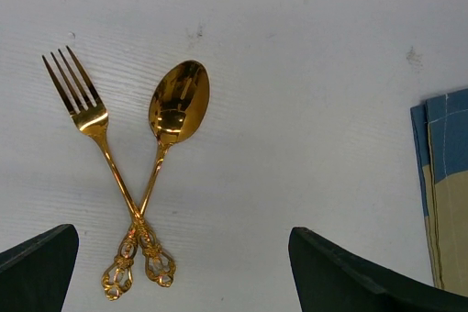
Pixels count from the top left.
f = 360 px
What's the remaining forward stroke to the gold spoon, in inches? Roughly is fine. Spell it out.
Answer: five inches
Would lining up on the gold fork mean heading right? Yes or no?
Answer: no
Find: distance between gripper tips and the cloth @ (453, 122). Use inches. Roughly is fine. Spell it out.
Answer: twelve inches
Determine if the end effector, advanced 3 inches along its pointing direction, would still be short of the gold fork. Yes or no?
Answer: yes
